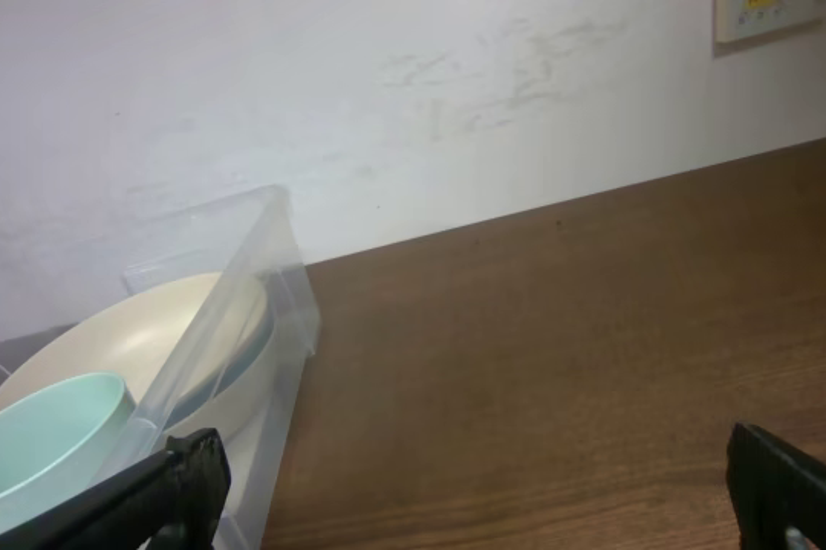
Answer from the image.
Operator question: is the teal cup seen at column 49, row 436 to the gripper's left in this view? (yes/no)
yes
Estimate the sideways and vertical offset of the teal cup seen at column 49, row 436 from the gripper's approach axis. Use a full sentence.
Aligning the claw with the teal cup seen at column 49, row 436 in the end effector's frame takes 199 millimetres to the left and 97 millimetres down.
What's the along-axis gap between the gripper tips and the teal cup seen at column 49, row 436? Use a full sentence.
The approach depth from the fingertips to the teal cup seen at column 49, row 436 is about 108 millimetres.
